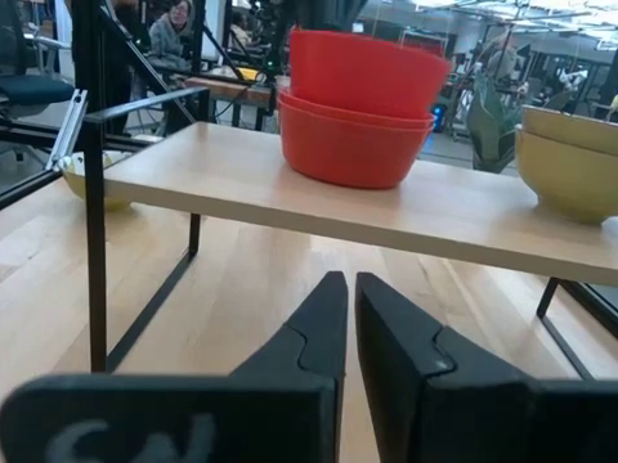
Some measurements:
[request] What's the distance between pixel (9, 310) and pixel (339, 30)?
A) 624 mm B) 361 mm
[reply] B)
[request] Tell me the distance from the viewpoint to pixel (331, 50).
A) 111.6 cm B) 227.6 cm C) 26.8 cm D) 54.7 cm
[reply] C)
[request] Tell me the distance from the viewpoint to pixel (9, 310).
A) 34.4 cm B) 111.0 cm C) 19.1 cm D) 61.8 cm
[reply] A)
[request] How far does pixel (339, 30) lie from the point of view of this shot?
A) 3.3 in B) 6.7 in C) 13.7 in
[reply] C)
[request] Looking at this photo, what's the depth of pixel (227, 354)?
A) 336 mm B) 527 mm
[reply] A)
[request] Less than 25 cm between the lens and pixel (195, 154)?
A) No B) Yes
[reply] A)
